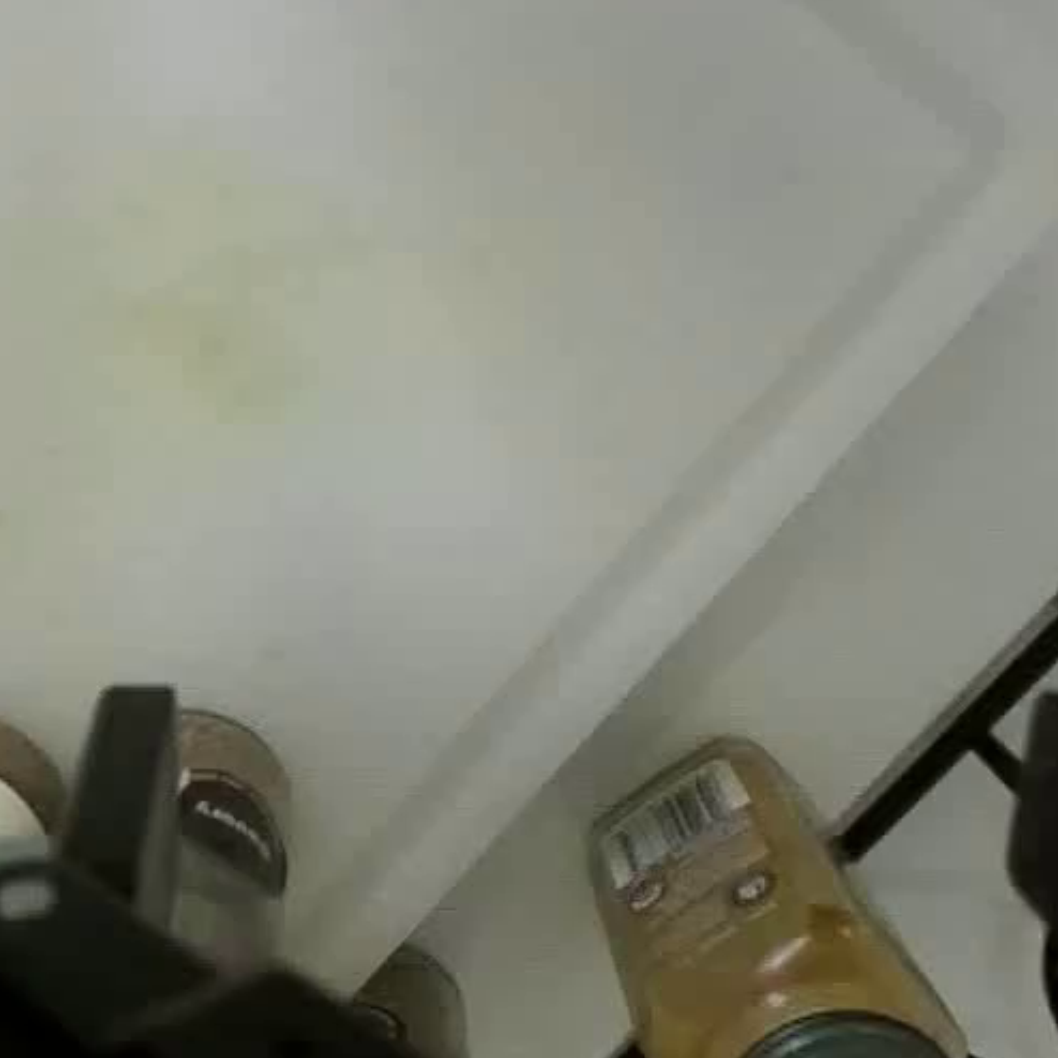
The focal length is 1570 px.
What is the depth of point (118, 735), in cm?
14.4
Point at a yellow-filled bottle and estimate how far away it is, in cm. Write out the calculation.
Pixel: (767, 924)
Edges: (635, 1044), (860, 892)
Span in the image = sqrt((860 - 635)**2 + (1044 - 892)**2) = 272 px
Actual span ~ 5.1 cm
Depth = focal length * actual span / span in the image = 1570 * 5.1 / 272 = 29.4 cm
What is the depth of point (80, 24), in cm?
28.1
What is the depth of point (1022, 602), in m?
0.352
